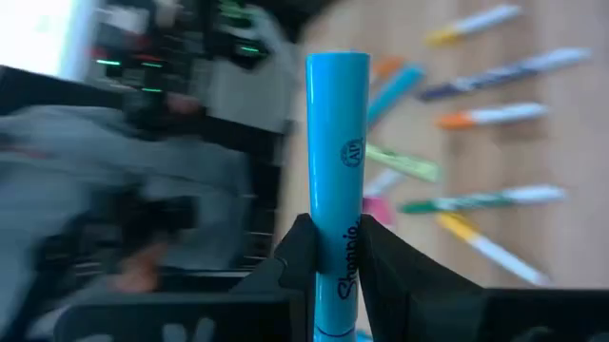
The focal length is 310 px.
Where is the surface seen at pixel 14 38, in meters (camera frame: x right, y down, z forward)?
(-1.627, -0.748, 1.714)

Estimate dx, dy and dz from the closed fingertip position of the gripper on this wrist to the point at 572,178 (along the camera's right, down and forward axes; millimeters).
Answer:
(172, -14, 99)

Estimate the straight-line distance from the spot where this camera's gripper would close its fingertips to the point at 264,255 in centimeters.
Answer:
45.4

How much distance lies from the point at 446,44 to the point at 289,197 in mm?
329

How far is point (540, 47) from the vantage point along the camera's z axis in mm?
239

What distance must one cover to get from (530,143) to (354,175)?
0.214m

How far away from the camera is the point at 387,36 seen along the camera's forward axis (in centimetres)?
39.3

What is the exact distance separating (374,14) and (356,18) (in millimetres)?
43

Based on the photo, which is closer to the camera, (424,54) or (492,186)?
(492,186)

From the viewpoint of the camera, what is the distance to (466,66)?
29.1cm

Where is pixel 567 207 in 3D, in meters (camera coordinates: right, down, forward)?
(0.178, 0.024, 0.208)

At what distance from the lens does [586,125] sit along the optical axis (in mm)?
207

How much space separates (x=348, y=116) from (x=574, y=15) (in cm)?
25.2

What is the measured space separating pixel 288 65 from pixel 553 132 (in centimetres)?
45.8

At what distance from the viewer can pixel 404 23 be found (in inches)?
14.65

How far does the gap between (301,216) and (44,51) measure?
2.339 meters

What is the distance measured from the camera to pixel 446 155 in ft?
0.961

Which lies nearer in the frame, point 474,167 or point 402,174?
point 474,167

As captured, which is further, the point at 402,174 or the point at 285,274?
the point at 402,174

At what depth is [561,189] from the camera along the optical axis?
0.695 feet

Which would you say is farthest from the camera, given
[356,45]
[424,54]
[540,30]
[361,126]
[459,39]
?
[356,45]

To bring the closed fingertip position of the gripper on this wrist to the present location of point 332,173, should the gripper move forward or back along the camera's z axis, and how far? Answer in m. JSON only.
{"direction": "back", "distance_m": 0.019}

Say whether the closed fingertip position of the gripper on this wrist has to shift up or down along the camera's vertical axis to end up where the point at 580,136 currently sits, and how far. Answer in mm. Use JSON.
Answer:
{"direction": "up", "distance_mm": 43}

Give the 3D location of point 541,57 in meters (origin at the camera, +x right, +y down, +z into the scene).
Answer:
(0.179, -0.087, 0.231)

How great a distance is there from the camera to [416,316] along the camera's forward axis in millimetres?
56

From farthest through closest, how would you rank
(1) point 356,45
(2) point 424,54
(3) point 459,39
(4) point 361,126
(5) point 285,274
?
1. (1) point 356,45
2. (2) point 424,54
3. (3) point 459,39
4. (4) point 361,126
5. (5) point 285,274

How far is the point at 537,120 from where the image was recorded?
232 mm
